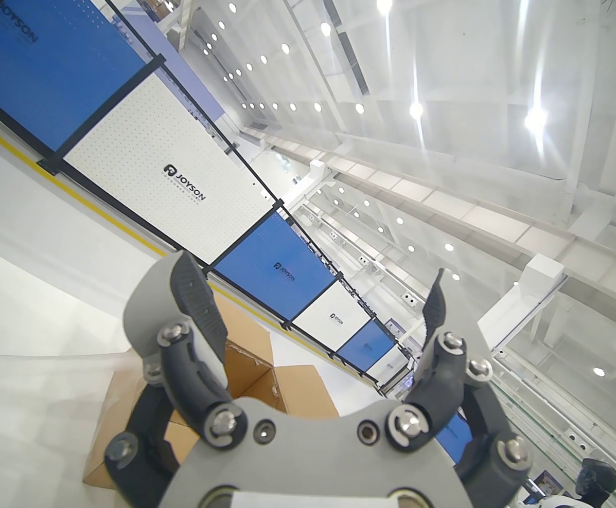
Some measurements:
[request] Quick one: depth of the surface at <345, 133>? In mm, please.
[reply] Roughly 12451 millimetres from the viewpoint.
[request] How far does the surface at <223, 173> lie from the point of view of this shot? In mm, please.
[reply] Its depth is about 2316 millimetres.
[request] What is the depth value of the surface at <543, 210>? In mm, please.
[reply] Looks like 7508 millimetres.
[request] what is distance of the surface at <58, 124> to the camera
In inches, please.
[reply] 65.2 inches, roughly.
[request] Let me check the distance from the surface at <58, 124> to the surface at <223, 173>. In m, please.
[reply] 1.177 metres
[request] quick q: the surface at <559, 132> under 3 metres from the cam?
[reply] no
